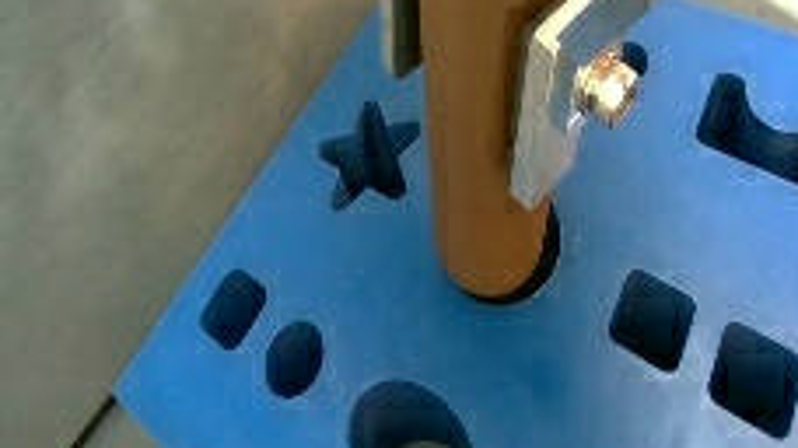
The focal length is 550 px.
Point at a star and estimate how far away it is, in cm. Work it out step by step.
Location: (365, 159)
Opposite edges: (328, 161), (407, 145)
Size in the image = √((407 − 328)² + (161 − 145)²) = 81 px
True size ≈ 3.7 cm
Depth = focal length × true size ÷ size in the image = 550 × 3.7 ÷ 81 = 25.1 cm
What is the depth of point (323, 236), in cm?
22.0
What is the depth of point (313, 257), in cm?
21.6
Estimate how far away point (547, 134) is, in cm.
13.4
